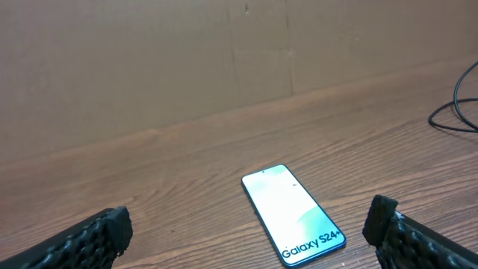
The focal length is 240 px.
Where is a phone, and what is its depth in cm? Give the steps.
Location: (293, 214)
Edges: (264, 227), (315, 200)
Size in the image = √((315 - 264)² + (227 - 200)²) = 58 px
Actual size ≈ 7.4 cm
Distance = focal length × actual size / size in the image = 240 × 7.4 / 58 = 30.6 cm
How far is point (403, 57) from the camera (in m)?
0.71
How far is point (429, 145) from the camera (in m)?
0.39
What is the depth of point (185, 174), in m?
0.41
